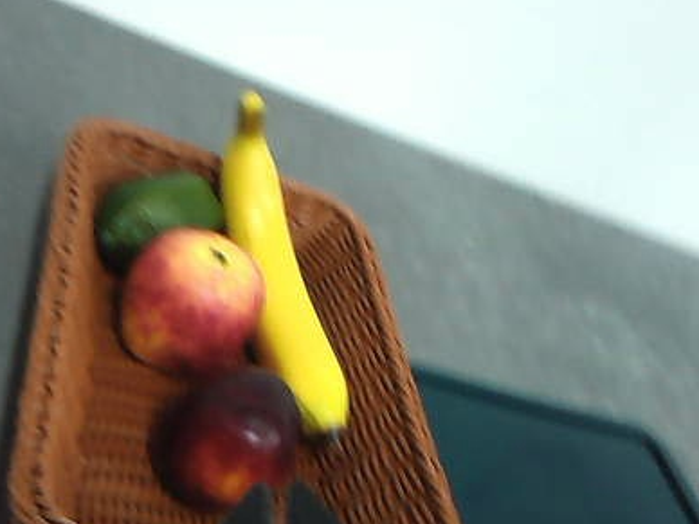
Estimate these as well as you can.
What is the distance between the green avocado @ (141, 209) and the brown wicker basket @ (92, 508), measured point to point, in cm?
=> 16.2 centimeters
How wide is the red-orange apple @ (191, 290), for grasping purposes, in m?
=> 0.067 meters
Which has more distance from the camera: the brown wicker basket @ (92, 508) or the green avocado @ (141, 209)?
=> the green avocado
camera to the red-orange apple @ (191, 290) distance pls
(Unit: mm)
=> 384 millimeters
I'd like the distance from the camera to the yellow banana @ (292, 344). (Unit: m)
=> 0.425 meters
